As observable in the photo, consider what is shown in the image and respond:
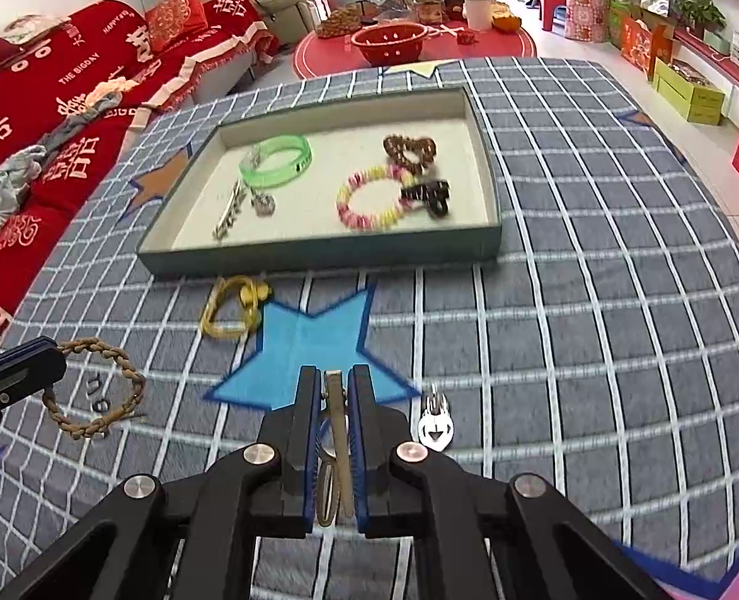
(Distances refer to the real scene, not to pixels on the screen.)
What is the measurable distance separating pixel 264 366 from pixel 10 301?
85.6 centimetres

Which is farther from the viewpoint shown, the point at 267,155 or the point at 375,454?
the point at 267,155

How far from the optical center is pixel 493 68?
1.421 ft

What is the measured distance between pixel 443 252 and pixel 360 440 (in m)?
0.182

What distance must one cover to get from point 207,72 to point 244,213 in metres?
1.540

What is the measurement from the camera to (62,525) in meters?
0.178

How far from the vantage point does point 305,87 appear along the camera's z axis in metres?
0.499

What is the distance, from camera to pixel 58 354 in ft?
0.454

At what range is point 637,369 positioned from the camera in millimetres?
189

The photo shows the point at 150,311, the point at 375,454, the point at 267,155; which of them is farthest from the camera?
the point at 267,155

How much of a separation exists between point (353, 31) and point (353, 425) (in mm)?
1277

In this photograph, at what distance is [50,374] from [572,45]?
2.641m

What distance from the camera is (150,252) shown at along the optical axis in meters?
0.277

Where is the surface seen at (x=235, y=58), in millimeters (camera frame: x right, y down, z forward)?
(-679, -1273, 1662)

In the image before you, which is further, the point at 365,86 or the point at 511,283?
the point at 365,86

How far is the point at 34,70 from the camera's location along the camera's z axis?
0.989m

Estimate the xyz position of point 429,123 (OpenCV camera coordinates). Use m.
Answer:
(0.065, -0.180, 0.367)

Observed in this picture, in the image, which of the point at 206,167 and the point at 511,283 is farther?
the point at 206,167

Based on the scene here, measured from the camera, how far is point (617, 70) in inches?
58.63

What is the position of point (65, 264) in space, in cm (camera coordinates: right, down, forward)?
(-36.8, -3.9, 36.5)

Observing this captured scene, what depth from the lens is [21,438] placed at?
227 millimetres

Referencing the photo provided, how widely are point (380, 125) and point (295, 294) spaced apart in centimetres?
21.9

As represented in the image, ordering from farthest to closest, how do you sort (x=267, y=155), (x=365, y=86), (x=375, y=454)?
1. (x=365, y=86)
2. (x=267, y=155)
3. (x=375, y=454)
